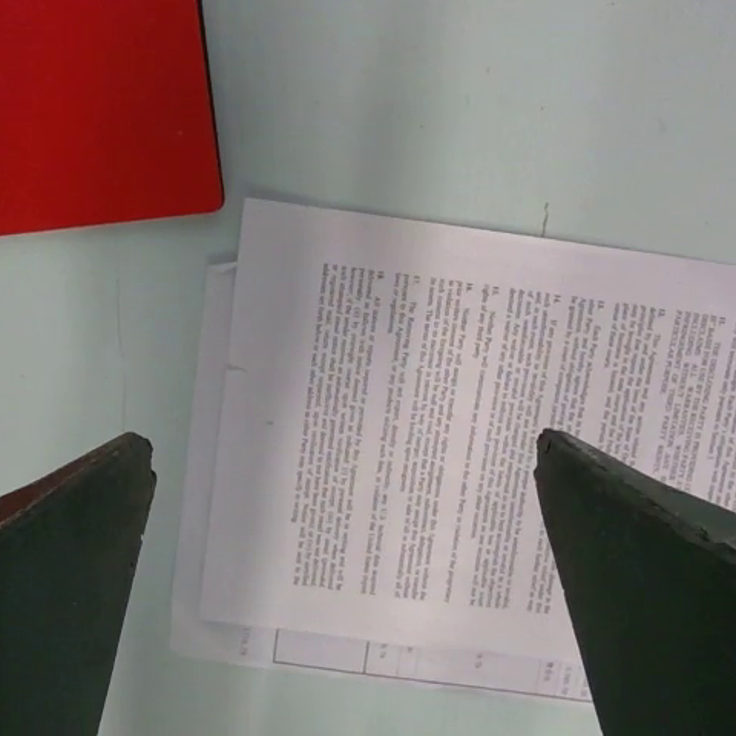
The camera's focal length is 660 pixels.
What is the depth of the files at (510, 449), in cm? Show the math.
Real size ≈ 23.1 cm
Edges: (478, 687), (539, 237)
Size in pixels = sqrt((539 - 478)^2 + (687 - 237)^2) = 454 px
Depth = focal length * real size / size in pixels = 660 * 23.1 / 454 = 33.6 cm
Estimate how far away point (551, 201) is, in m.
0.311
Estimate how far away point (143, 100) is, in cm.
30.1
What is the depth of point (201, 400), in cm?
32.3
